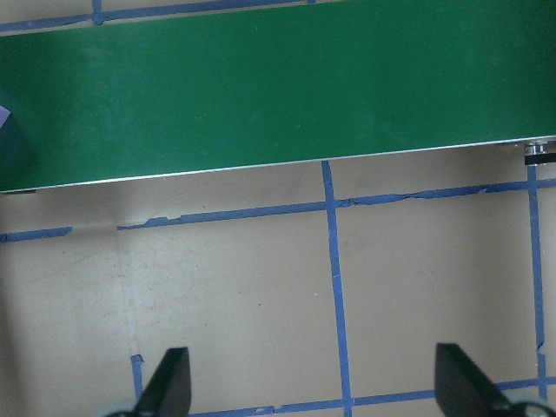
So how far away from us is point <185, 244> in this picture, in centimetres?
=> 47.4
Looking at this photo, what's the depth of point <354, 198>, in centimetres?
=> 47.3
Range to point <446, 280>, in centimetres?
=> 48.0
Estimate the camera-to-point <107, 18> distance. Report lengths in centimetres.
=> 45.7
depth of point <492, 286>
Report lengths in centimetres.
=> 48.1
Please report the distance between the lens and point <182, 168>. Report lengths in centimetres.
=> 39.5
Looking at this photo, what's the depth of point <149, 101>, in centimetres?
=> 39.4
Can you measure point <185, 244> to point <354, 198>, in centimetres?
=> 20.6
